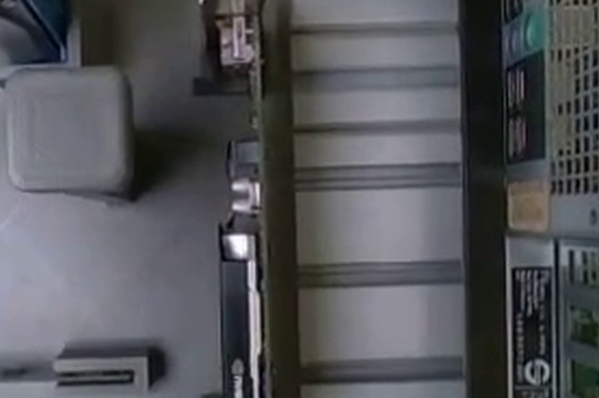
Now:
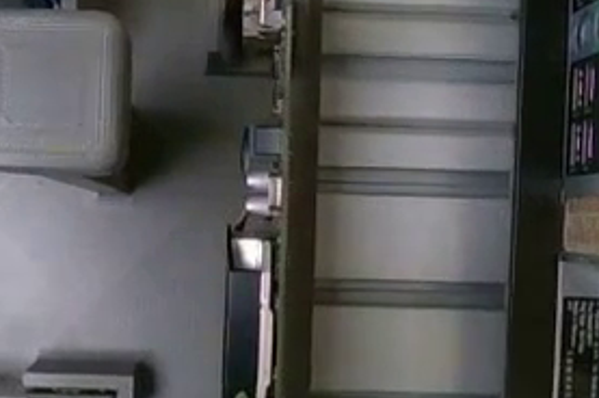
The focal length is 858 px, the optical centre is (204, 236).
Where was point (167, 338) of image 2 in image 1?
[173, 324]
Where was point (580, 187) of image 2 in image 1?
[518, 173]
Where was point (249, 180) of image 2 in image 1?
[234, 186]
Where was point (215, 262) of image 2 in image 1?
[209, 256]
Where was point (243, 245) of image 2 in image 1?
[232, 240]
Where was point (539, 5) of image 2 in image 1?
[474, 20]
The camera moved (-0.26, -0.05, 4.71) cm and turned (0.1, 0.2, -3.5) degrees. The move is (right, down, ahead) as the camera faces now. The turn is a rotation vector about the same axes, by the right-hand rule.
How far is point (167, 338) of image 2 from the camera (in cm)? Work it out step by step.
Same point in image 1: (173, 324)
Lens distortion: small
Without the rotation = (173, 324) rotated by (-0.1, -0.2, 3.5) degrees = (165, 323)
Disparity in y = 323 - 338 = -15 px
Pixels from centre = 323 - 236 = 87 px
Depth = (focal length * move down - pixels from centre * move ahead) / disparity = (858 * (-0.05) - 87 * 4.71) / (-15) = (-42.9 - 409.77) / (-15) = -452.67 / (-15) = 30.2 cm
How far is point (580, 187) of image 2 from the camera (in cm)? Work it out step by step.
Same point in image 1: (518, 173)
Lens distortion: small
Without the rotation = (518, 173) rotated by (-0.1, -0.2, 3.5) degrees = (518, 194)
Disparity in x = 518 - 580 = -62 px
Pixels from centre = 518 - 204 = 314 px
Depth = (focal length * move right - pixels from centre * move ahead) / disparity = (858 * (-0.26) - 314 * 4.71) / (-62) = (-223.08 - 1478.94) / (-62) = -1702.02 / (-62) = 27.5 cm
